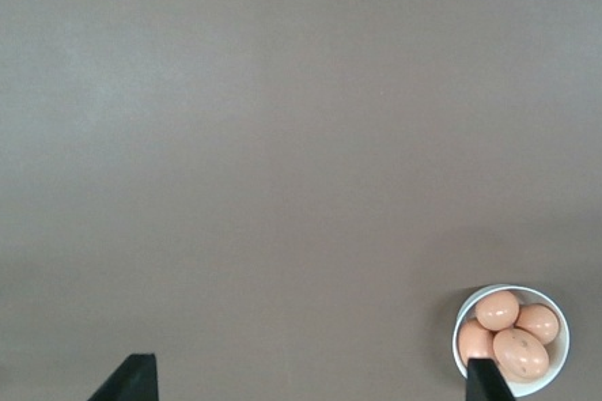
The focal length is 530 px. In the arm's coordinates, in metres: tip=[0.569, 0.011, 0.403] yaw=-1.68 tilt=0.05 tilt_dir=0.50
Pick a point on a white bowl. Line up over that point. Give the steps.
White bowl: at (527, 297)
Spot straight below the gripper: (348, 203)
Offset right in the image ≈ 0.189 m
Offset up in the image ≈ -0.098 m
Image right, in the arm's axes = (cos(yaw), sin(yaw)) = (cos(-1.68), sin(-1.68)) = (-0.109, -0.994)
Image up, in the arm's axes = (-sin(yaw), cos(yaw)) = (0.994, -0.109)
Move = offset right × image right + offset up × image up = 0.189 × (-0.109, -0.994) + (-0.098) × (0.994, -0.109) = (-0.118, -0.177) m
Target = tip + move = (0.569, 0.011) + (-0.118, -0.177) = (0.451, -0.166) m
Length of the move = √((-0.118)² + (-0.177)²) = 0.213 m
Lined up before the move (within 0.02 m)? 0.213 ≥ 0.02, so no
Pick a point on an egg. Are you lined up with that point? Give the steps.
Egg: at (498, 310)
Spot straight below the gripper: (348, 203)
Offset right in the image ≈ 0.151 m
Offset up in the image ≈ -0.105 m
Image right, in the arm's axes = (cos(yaw), sin(yaw)) = (cos(-1.68), sin(-1.68)) = (-0.109, -0.994)
Image up, in the arm's axes = (-sin(yaw), cos(yaw)) = (0.994, -0.109)
Move = offset right × image right + offset up × image up = 0.151 × (-0.109, -0.994) + (-0.105) × (0.994, -0.109) = (-0.121, -0.139) m
Target = tip + move = (0.569, 0.011) + (-0.121, -0.139) = (0.448, -0.128) m
Length of the move = √((-0.121)² + (-0.139)²) = 0.184 m
Lined up (within 0.02 m)? 0.184 ≥ 0.02, so no
